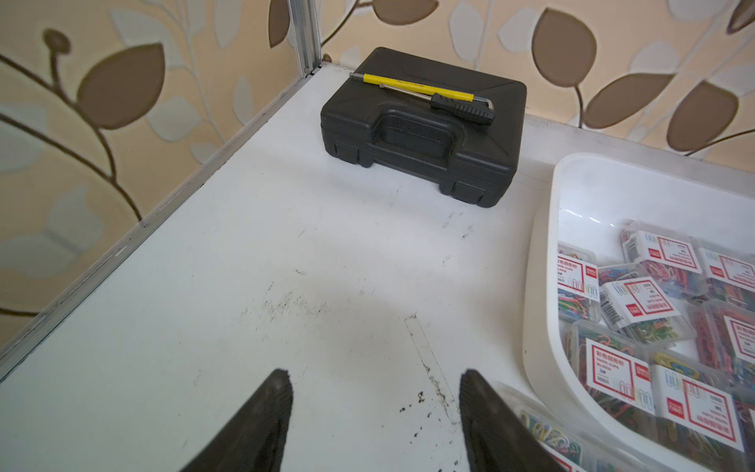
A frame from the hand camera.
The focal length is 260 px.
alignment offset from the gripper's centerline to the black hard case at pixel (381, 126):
right 7 mm; up 54 mm
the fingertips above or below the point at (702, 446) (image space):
above
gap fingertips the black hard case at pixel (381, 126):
282 mm
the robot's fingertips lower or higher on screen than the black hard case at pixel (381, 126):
lower
